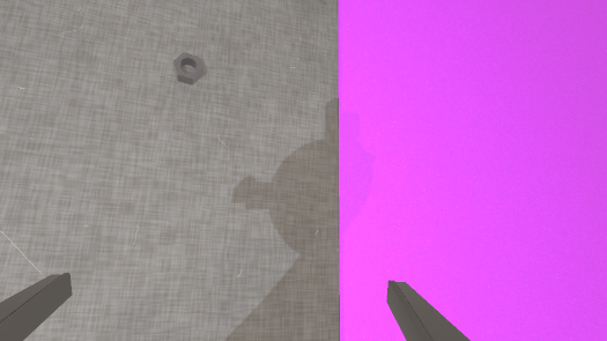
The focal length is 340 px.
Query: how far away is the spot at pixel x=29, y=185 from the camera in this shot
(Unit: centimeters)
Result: about 26.1 centimeters
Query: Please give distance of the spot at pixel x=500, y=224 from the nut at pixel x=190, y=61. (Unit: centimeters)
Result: about 161.4 centimeters
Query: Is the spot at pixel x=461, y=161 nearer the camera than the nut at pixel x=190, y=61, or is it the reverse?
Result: the nut at pixel x=190, y=61
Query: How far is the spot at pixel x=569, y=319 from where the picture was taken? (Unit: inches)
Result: about 62.4 inches
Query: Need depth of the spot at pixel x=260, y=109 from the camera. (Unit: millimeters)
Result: about 352 millimeters
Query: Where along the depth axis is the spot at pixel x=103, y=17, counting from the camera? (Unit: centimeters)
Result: about 31.1 centimeters
